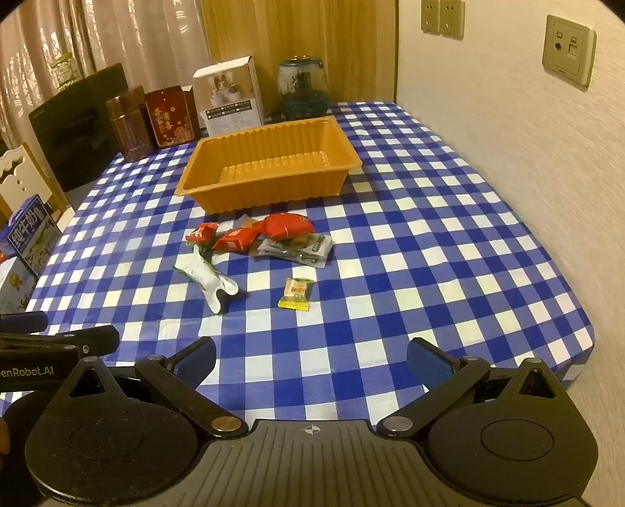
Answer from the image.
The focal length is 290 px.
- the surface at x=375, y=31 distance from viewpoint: 0.58 m.
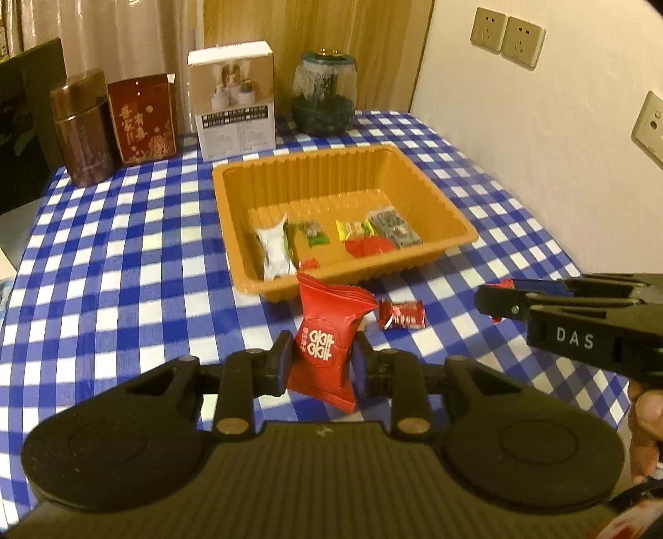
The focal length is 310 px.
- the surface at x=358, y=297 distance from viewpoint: 0.15 m.
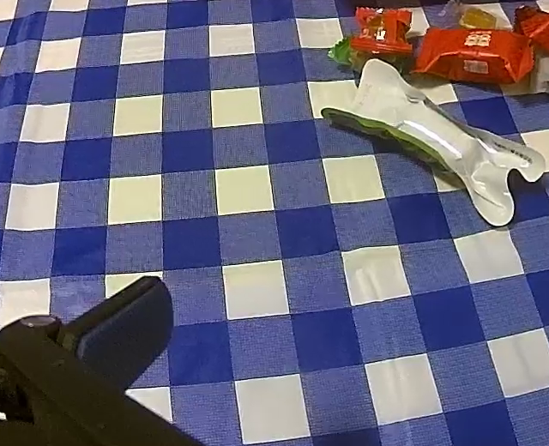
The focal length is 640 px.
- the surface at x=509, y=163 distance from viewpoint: 0.30 m.
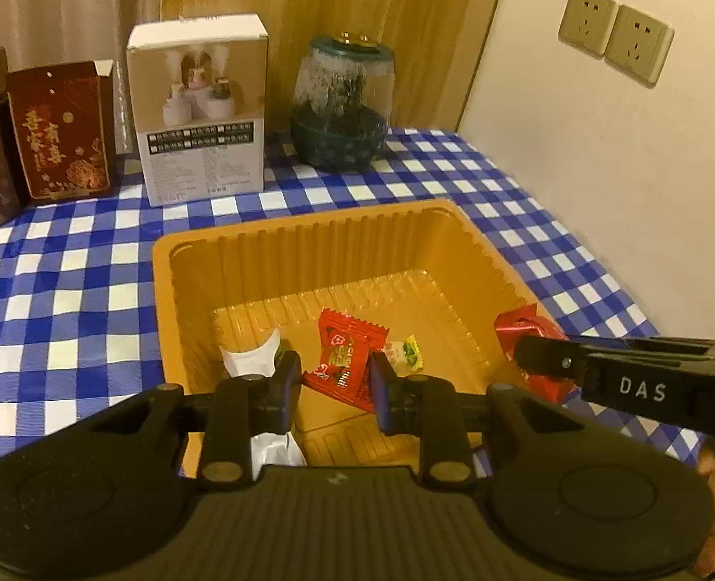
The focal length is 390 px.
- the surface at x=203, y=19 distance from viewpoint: 0.30 m.
